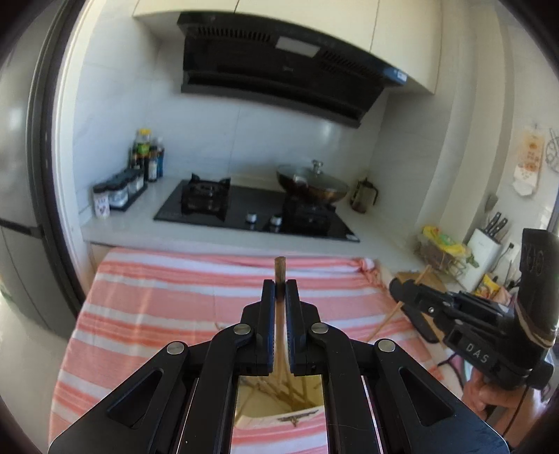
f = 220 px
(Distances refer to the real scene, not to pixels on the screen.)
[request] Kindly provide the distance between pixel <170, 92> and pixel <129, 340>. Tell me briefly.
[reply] The distance of pixel <170, 92> from pixel <129, 340> is about 103.9cm.
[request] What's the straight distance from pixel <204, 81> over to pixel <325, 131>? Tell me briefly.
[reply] From pixel <204, 81> to pixel <325, 131> it is 65.9cm.
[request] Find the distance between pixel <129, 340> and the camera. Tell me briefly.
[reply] The camera is separated from pixel <129, 340> by 31.3cm.
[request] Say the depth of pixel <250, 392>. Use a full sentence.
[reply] From where the picture was taken, pixel <250, 392> is about 30.1cm away.
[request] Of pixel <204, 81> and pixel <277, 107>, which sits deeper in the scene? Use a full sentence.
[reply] Ranking pixel <204, 81> and pixel <277, 107> by depth, the farther comes out as pixel <277, 107>.
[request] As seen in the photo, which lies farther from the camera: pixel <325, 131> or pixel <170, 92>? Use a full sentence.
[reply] Checking pixel <325, 131> against pixel <170, 92>, the farther from the camera turns out to be pixel <325, 131>.
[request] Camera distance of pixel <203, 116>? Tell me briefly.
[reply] The estimated depth of pixel <203, 116> from the camera is 89.7cm.
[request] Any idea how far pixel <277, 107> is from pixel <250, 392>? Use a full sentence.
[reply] The direct distance between pixel <277, 107> and pixel <250, 392> works out to 110.3cm.
